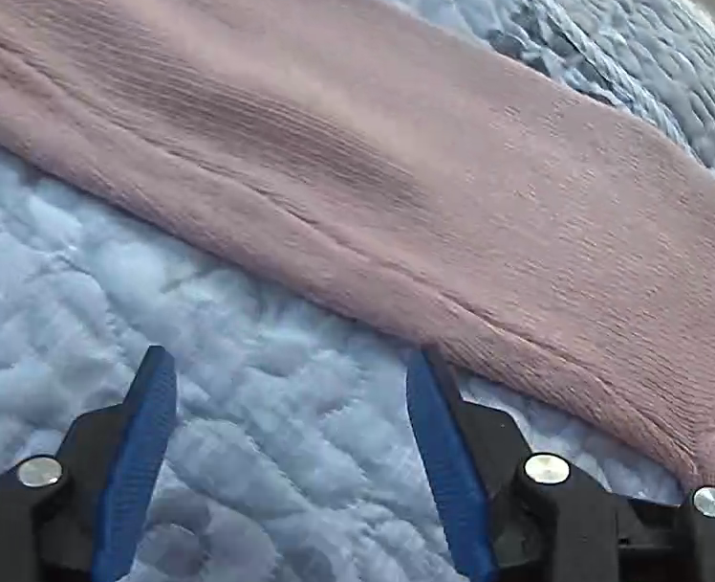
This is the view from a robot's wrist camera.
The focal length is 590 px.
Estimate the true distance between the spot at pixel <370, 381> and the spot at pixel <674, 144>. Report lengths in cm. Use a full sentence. The real-world distance between the spot at pixel <370, 381> and the spot at pixel <674, 144> is approximately 21.2 centimeters.
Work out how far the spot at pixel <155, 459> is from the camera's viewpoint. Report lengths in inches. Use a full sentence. The distance from the camera to the spot at pixel <155, 459> is 3.9 inches.
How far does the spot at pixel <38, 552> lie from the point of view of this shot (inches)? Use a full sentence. The spot at pixel <38, 552> sits 2.4 inches from the camera.
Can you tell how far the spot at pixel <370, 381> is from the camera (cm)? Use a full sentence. From where the picture was taken, the spot at pixel <370, 381> is about 16.3 centimeters away.
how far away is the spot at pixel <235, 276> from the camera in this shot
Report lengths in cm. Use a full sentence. Seen from the camera, the spot at pixel <235, 276> lies at a depth of 15.8 centimeters.
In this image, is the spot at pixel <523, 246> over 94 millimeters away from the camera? Yes.
